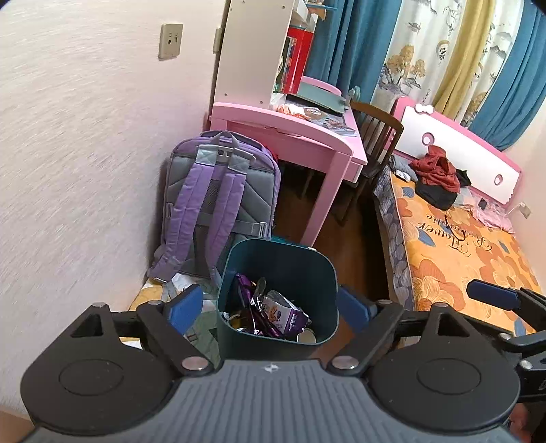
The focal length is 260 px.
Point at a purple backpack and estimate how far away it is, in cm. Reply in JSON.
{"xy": [211, 201], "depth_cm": 62.3}
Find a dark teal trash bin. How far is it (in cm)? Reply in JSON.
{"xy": [307, 259], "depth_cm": 55.0}
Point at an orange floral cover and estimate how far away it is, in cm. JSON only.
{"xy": [471, 259], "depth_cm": 108.7}
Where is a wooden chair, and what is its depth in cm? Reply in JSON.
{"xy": [375, 142], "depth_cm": 161.7}
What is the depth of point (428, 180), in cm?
147.6
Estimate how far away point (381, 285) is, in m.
1.366
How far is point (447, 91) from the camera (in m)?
1.348
